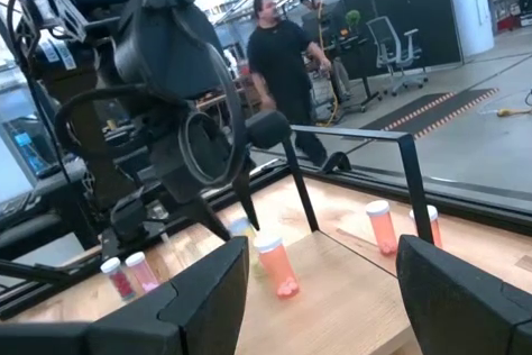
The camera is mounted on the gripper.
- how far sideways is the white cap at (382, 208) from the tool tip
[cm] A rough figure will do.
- 8 centimetres to the right to line up with the white cap at (382, 208).
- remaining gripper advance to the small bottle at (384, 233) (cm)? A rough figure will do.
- It's 26 centimetres.
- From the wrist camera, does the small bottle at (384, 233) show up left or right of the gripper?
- Right, as far as I can tell.
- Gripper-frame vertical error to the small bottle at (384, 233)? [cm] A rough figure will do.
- For the arm to point straight at the small bottle at (384, 233), its up/down shift in the end effector's frame is 13 centimetres down.
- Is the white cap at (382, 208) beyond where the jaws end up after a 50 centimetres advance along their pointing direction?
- no
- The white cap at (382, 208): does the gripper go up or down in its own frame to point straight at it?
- In the tool frame, pointing straight at the white cap at (382, 208) requires the gripper to move down.
